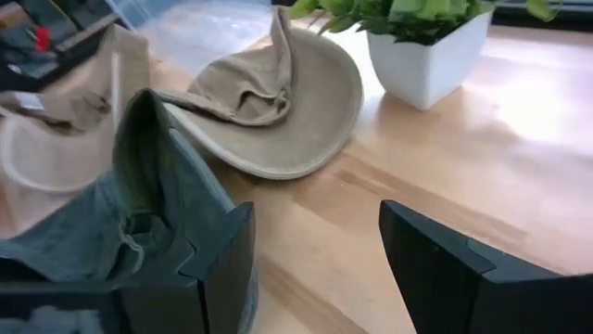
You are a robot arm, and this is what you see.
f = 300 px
How big is the gap between the gripper tips and the loose dark green hat at <110, 223>?
Answer:
~0.226 m
